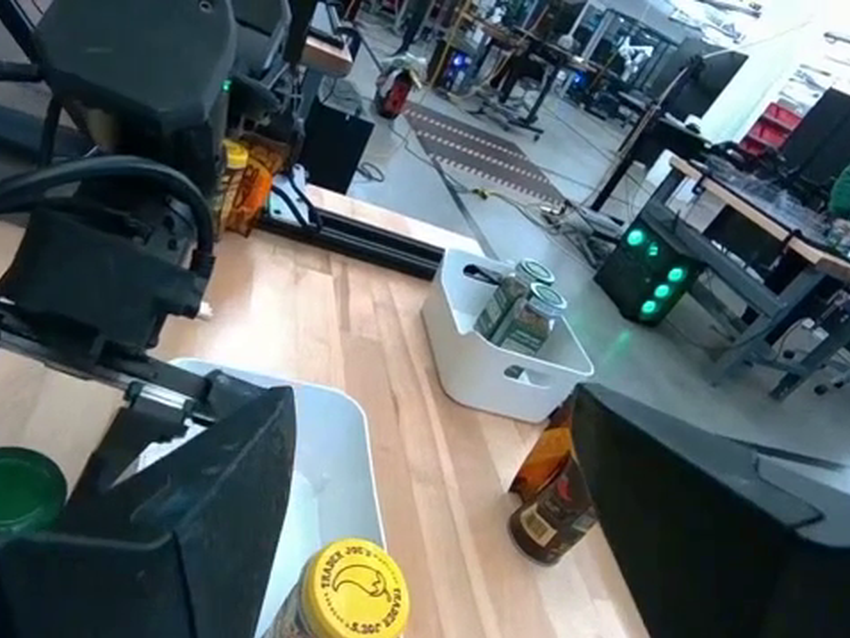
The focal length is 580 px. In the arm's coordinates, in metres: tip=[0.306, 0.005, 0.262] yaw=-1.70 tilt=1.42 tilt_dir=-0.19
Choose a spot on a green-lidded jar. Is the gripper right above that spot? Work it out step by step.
Green-lidded jar: at (2, 496)
Where the gripper would land: below the image
Offset right in the image ≈ -0.104 m
Offset up in the image ≈ 0.073 m
Image right, in the arm's axes = (cos(yaw), sin(yaw)) = (cos(-1.70), sin(-1.70)) = (-0.129, -0.992)
Image up, in the arm's axes = (-sin(yaw), cos(yaw)) = (0.992, -0.129)
Move = offset right · image right + offset up · image up = -0.104 · (-0.129, -0.992) + 0.073 · (0.992, -0.129) = (0.086, 0.094) m
Target = tip + move = (0.306, 0.005) + (0.086, 0.094) = (0.392, 0.099) m
Distance to move = √(0.086² + 0.094²) = 0.127 m
Lined up (within 0.02 m)? 0.127 ≥ 0.02, so no
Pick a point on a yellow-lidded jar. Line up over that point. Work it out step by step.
Yellow-lidded jar: at (346, 605)
Where the gripper would land: below the image
Offset right in the image ≈ 0.040 m
Offset up in the image ≈ 0.065 m
Image right, in the arm's axes = (cos(yaw), sin(yaw)) = (cos(-1.70), sin(-1.70)) = (-0.129, -0.992)
Image up, in the arm's axes = (-sin(yaw), cos(yaw)) = (0.992, -0.129)
Move = offset right · image right + offset up · image up = 0.040 · (-0.129, -0.992) + 0.065 · (0.992, -0.129) = (0.059, -0.048) m
Target = tip + move = (0.306, 0.005) + (0.059, -0.048) = (0.365, -0.043) m
Distance to move = √(0.059² + (-0.048)²) = 0.076 m
Lined up already (within 0.02 m)? 0.076 ≥ 0.02, so no
